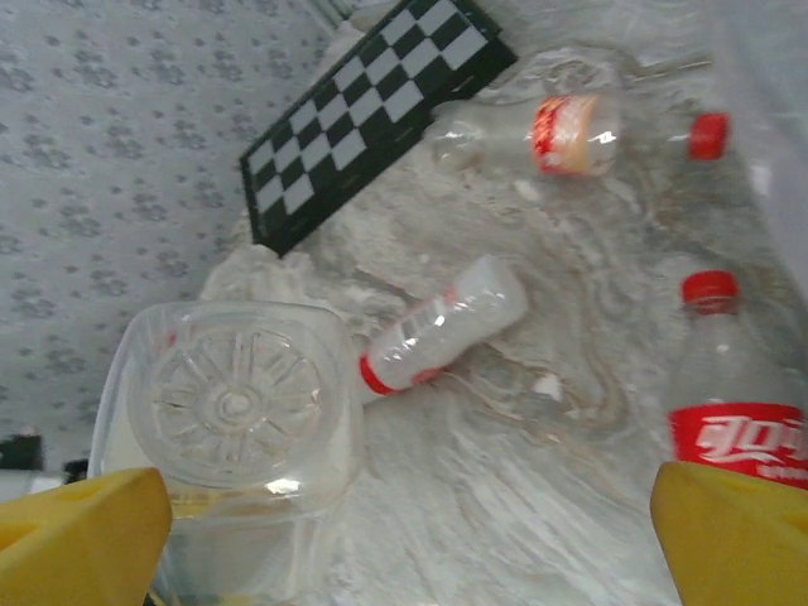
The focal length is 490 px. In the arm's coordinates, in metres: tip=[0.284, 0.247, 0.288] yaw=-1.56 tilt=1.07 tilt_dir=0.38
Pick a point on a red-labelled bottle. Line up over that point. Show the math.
Red-labelled bottle: pixel (734, 403)
Going straight down, the gripper lands at: (665, 545)
Offset right in the picture ≈ 0.057 m
Offset up in the picture ≈ 0.059 m
Picture right, in the arm's axes = (cos(yaw), sin(yaw)) = (cos(-1.56), sin(-1.56)) = (0.011, -1.000)
Picture up, in the arm's axes = (-sin(yaw), cos(yaw)) = (1.000, 0.011)
Move = offset right * picture right + offset up * picture up = 0.057 * (0.011, -1.000) + 0.059 * (1.000, 0.011) = (0.060, -0.056) m
Goal = tip + move = (0.284, 0.247) + (0.060, -0.056) = (0.344, 0.191) m
Distance to move = sqrt(0.060^2 + (-0.056)^2) = 0.082 m
Lined up before moving (within 0.02 m)? 0.082 >= 0.02, so no
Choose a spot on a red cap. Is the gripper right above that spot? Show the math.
Red cap: pixel (711, 126)
Going straight down, the gripper lands at: (665, 545)
Offset right in the picture ≈ 0.099 m
Offset up in the picture ≈ 0.244 m
Picture right, in the arm's axes = (cos(yaw), sin(yaw)) = (cos(-1.56), sin(-1.56)) = (0.011, -1.000)
Picture up, in the arm's axes = (-sin(yaw), cos(yaw)) = (1.000, 0.011)
Move = offset right * picture right + offset up * picture up = 0.099 * (0.011, -1.000) + 0.244 * (1.000, 0.011) = (0.245, -0.096) m
Goal = tip + move = (0.284, 0.247) + (0.245, -0.096) = (0.529, 0.151) m
Distance to move = sqrt(0.245^2 + (-0.096)^2) = 0.263 m
Lined up (within 0.02 m)? 0.263 >= 0.02, so no
